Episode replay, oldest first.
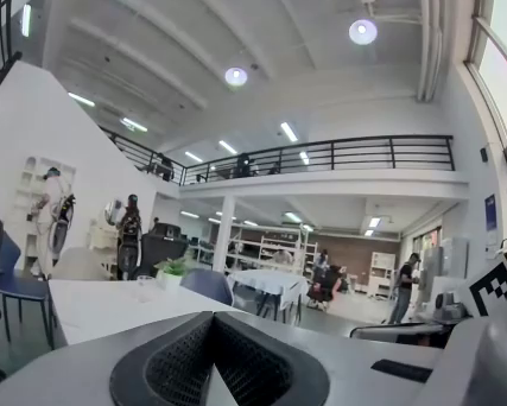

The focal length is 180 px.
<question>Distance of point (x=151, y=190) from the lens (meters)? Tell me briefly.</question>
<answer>Point (x=151, y=190) is at a depth of 3.75m.</answer>
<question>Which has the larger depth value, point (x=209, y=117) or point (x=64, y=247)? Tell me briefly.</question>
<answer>Checking point (x=209, y=117) against point (x=64, y=247), the farther from the camera turns out to be point (x=209, y=117).</answer>
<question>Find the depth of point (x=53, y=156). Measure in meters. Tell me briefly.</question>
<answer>The range from the camera to point (x=53, y=156) is 1.88m.</answer>
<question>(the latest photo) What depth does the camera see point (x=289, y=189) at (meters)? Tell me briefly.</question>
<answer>Seen from the camera, point (x=289, y=189) lies at a depth of 4.03m.</answer>
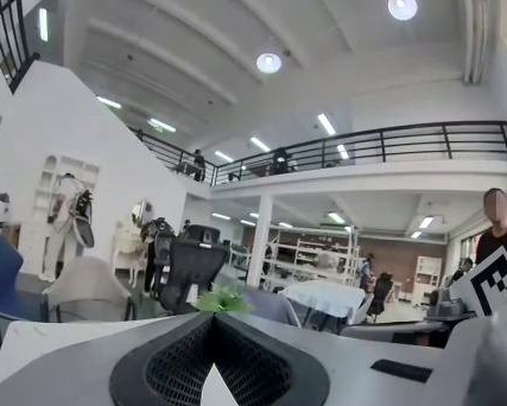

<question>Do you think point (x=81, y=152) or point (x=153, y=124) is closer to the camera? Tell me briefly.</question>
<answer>Of point (x=81, y=152) and point (x=153, y=124), nearest the camera position is point (x=81, y=152).</answer>
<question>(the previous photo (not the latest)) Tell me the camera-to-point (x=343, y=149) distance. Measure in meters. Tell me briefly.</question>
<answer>The depth of point (x=343, y=149) is 4.04m.</answer>
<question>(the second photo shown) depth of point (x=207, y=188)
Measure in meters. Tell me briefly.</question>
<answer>The camera is separated from point (x=207, y=188) by 5.78m.</answer>
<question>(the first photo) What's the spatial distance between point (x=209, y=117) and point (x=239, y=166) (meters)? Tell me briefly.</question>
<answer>The Euclidean distance from point (x=209, y=117) to point (x=239, y=166) measures 2.57m.</answer>
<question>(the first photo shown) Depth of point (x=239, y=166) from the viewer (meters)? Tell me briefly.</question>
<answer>The depth of point (x=239, y=166) is 5.30m.</answer>
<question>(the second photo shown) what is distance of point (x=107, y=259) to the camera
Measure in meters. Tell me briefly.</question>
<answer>Point (x=107, y=259) appears at a camera distance of 2.28m.</answer>
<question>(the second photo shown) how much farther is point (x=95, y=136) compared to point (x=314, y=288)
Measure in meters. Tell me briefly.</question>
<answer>Depth-wise, point (x=95, y=136) exceeds point (x=314, y=288) by 0.63m.</answer>
